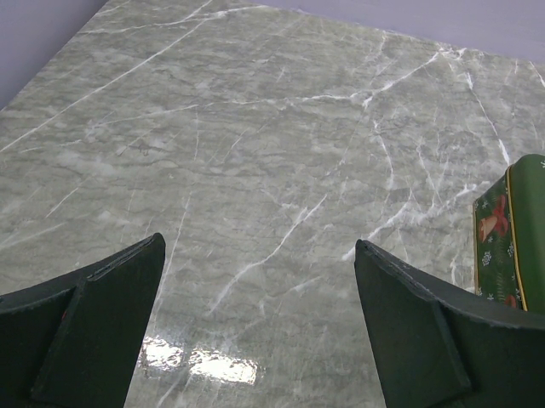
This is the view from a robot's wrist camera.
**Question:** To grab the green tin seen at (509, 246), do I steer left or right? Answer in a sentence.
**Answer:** Relative to the end effector, the green tin seen at (509, 246) falls on the right.

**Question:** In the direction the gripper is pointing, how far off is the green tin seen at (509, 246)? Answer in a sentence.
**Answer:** The approach-axis offset between the TCP and the green tin seen at (509, 246) is 1.5 in.

